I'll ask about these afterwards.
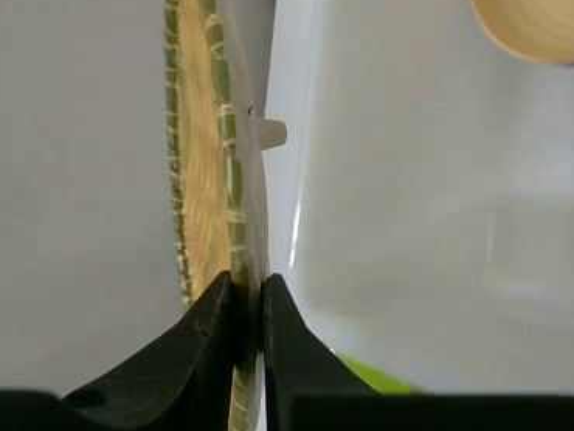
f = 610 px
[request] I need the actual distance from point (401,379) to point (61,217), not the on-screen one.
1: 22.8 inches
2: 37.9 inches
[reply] 1: 22.8 inches
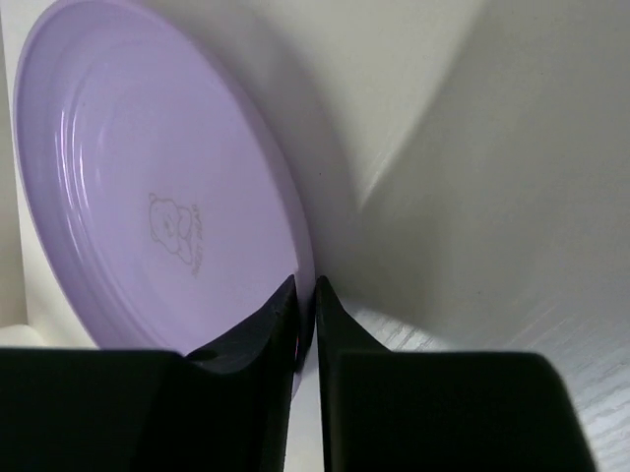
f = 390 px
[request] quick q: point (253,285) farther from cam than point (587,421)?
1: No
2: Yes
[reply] 2: Yes
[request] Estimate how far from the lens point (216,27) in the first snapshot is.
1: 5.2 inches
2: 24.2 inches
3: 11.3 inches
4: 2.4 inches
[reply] 1: 5.2 inches
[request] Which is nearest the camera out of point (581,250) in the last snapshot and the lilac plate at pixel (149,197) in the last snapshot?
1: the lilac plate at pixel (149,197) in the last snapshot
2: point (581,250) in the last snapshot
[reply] 2: point (581,250) in the last snapshot
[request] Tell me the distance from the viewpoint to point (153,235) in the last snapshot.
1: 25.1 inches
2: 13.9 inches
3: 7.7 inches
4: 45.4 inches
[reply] 3: 7.7 inches
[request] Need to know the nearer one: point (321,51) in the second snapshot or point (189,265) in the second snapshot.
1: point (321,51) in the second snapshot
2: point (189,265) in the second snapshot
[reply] 1: point (321,51) in the second snapshot
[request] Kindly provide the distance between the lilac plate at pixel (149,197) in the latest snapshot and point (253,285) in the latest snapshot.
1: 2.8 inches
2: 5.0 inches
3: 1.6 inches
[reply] 1: 2.8 inches
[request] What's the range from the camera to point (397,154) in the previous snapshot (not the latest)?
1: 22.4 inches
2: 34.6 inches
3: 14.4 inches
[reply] 3: 14.4 inches
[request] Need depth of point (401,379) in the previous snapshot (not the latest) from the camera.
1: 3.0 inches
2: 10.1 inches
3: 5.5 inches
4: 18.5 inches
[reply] 2: 10.1 inches
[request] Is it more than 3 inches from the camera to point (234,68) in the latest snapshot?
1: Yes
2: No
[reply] 1: Yes
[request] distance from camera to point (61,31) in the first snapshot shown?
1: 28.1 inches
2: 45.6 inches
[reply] 1: 28.1 inches
